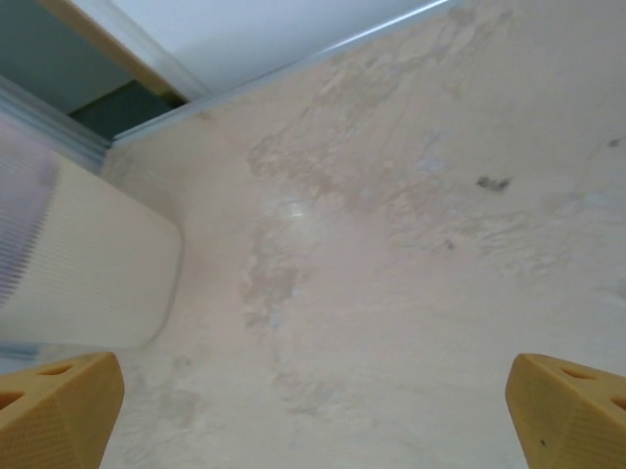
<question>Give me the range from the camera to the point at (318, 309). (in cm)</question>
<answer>about 42.8 centimeters</answer>
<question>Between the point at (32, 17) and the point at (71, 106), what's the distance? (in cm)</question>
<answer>about 86.0 centimeters</answer>
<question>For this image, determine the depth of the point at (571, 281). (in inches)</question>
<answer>about 12.3 inches</answer>
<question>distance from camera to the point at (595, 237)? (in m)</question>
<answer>about 0.315 meters</answer>
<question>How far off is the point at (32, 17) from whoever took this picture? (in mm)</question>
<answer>about 2474 millimeters</answer>
